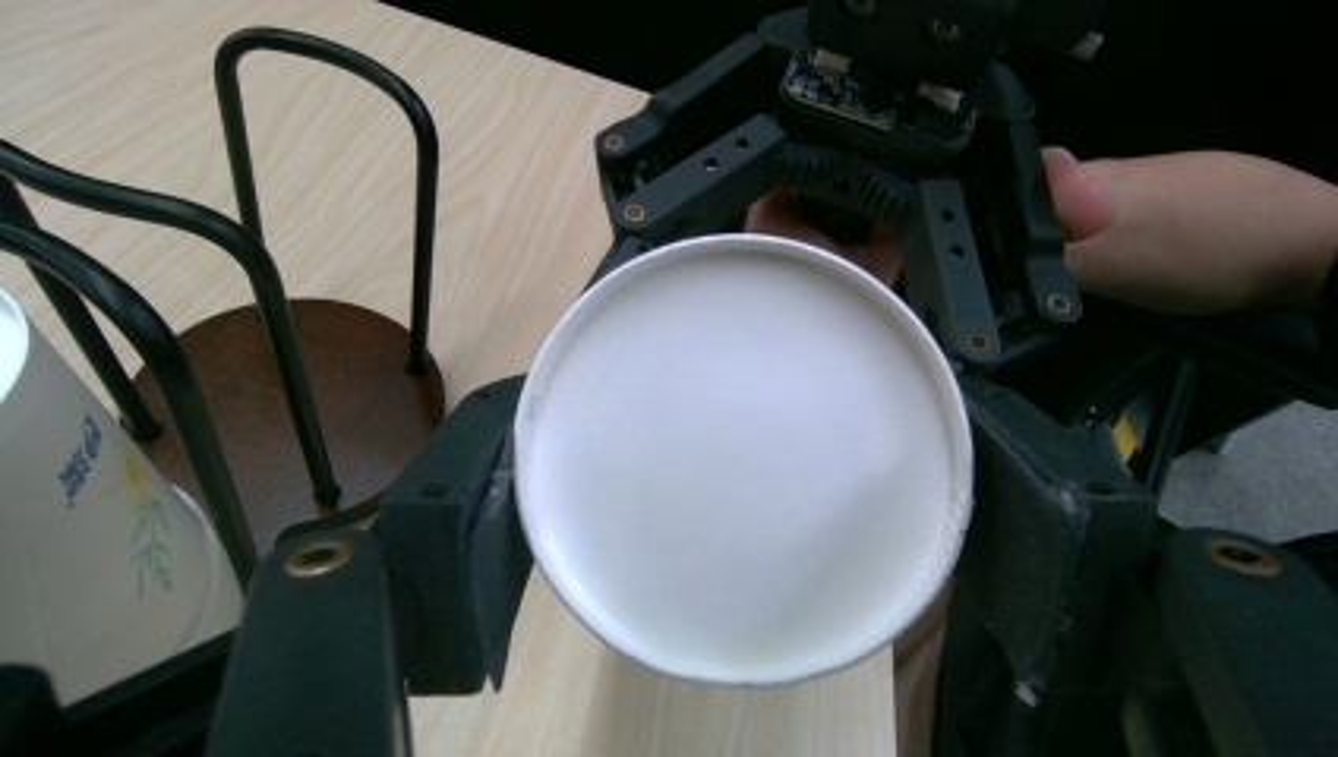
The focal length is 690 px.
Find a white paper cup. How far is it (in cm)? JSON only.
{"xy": [746, 436], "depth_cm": 8.3}
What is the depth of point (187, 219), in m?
0.144
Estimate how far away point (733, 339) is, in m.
0.084
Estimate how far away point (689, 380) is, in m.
0.084
